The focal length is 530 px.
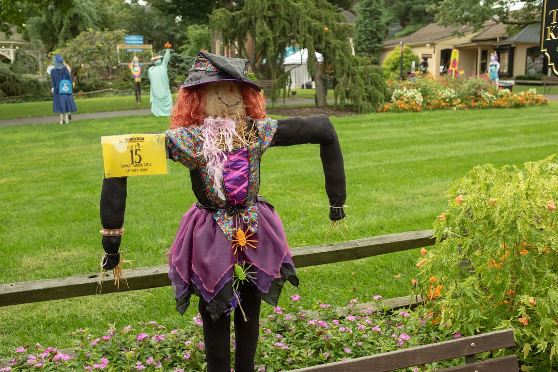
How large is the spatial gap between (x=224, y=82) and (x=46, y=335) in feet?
7.74

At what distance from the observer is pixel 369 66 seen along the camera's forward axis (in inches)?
597

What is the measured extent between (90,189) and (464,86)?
1207 centimetres

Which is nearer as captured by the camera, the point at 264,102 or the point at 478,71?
the point at 264,102

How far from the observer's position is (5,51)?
34125mm

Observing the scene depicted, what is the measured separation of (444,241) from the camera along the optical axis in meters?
3.16

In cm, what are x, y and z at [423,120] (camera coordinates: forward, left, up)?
(1315, -359, 163)

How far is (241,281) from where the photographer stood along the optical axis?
2533 mm

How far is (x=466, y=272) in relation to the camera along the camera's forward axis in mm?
3158

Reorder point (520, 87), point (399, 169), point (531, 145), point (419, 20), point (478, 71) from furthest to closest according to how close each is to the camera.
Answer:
point (419, 20) > point (478, 71) > point (520, 87) > point (531, 145) > point (399, 169)

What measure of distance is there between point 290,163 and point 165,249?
3976mm

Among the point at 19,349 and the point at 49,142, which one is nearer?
the point at 19,349

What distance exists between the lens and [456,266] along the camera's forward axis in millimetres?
3076

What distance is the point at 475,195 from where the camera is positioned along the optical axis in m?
2.96

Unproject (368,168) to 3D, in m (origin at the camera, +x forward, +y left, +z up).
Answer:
(8.34, -1.41, 0.28)

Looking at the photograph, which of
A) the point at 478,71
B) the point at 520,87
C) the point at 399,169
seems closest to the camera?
the point at 399,169

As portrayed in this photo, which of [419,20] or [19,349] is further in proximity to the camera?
[419,20]

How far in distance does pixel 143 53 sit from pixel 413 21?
33.8 meters

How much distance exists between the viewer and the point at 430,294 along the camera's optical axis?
3.46m

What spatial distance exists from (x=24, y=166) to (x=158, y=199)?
3619mm

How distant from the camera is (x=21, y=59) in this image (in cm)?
3180

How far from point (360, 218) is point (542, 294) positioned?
3098 millimetres

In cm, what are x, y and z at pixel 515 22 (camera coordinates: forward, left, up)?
(2516, -1124, 773)
